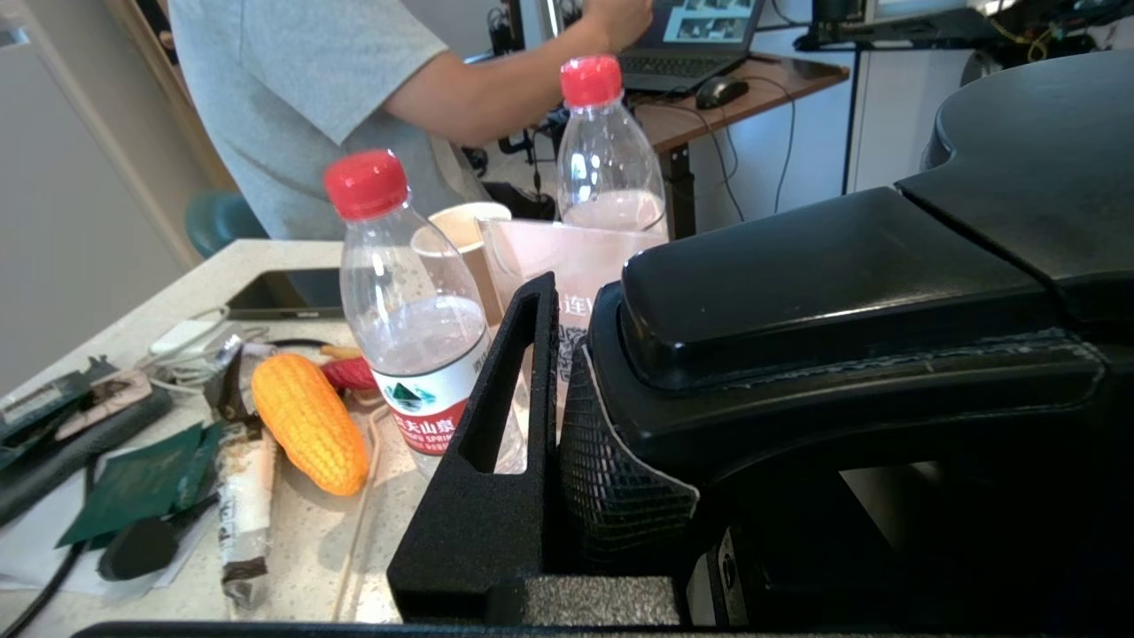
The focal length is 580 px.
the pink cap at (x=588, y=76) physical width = 3.2 cm
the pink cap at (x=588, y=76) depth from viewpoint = 30.2 cm
